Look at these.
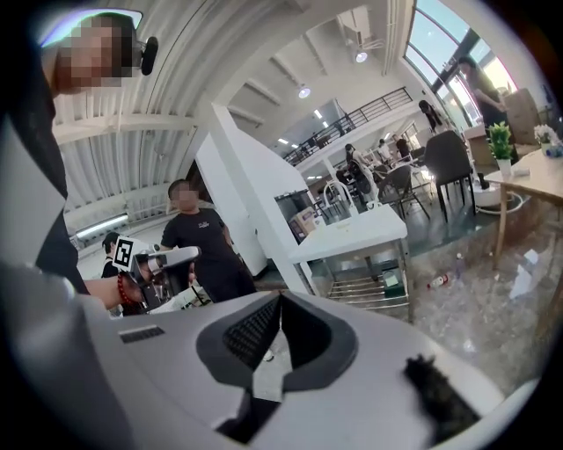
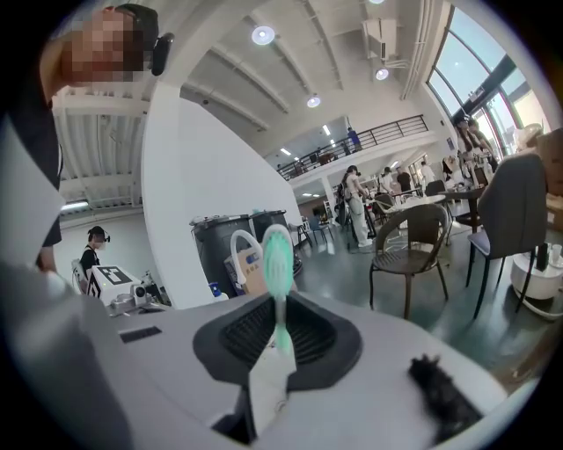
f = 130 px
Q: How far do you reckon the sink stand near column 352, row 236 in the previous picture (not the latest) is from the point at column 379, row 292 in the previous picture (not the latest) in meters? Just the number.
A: 0.58
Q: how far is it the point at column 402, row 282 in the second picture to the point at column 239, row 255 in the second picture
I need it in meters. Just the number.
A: 1.52
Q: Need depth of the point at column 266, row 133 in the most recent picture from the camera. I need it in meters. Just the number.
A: 5.81
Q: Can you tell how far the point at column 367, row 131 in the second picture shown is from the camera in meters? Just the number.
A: 4.25
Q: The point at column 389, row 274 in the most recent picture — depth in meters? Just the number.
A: 1.18
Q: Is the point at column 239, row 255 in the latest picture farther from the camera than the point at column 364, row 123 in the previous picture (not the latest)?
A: No.
